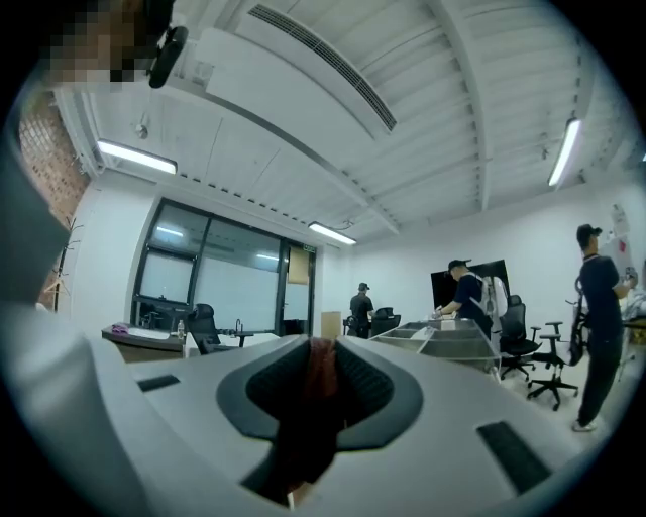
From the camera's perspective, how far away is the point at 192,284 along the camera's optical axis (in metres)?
2.06

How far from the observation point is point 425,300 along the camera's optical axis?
2548mm

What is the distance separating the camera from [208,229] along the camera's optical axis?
241.5 centimetres

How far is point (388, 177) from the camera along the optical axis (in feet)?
6.48

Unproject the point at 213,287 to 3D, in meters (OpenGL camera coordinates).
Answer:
(-1.928, -0.513, -2.328)

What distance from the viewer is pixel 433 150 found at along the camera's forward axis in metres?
1.43

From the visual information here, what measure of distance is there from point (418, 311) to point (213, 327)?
3343 millimetres

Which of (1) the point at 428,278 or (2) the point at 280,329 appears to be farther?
(2) the point at 280,329

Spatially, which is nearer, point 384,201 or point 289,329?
point 384,201

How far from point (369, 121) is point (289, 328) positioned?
365.2cm

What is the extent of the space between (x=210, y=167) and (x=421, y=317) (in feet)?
14.38

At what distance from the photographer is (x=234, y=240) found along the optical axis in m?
2.74

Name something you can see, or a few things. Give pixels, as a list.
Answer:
- cloth (321,377)

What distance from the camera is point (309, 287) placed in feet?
12.10

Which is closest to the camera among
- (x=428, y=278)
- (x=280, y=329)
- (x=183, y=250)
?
(x=183, y=250)

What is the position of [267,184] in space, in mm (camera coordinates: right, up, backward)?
(-859, 1163, -2177)

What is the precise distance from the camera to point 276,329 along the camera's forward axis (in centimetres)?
293.2

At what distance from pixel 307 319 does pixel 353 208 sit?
268.7 centimetres
